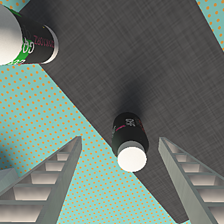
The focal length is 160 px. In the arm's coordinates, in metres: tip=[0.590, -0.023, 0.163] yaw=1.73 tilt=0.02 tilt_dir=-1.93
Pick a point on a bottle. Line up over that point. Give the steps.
Bottle: pixel (129, 142)
Going straight down, the gripper lands at: (119, 97)
Offset right in the picture ≈ 0.011 m
Offset up in the picture ≈ -0.031 m
Picture right, in the arm's axes = (cos(yaw), sin(yaw)) = (cos(1.73), sin(1.73)) = (-0.159, 0.987)
Picture up, in the arm's axes = (-sin(yaw), cos(yaw)) = (-0.987, -0.159)
Move = offset right · picture right + offset up · picture up = 0.011 · (-0.159, 0.987) + (-0.031) · (-0.987, -0.159) = (0.029, 0.016) m
Target = tip + move = (0.590, -0.023) + (0.029, 0.016) = (0.619, -0.007) m
Length of the move = √(0.029² + 0.016²) = 0.033 m
Lined up before moving (within 0.02 m)? 0.033 ≥ 0.02, so no
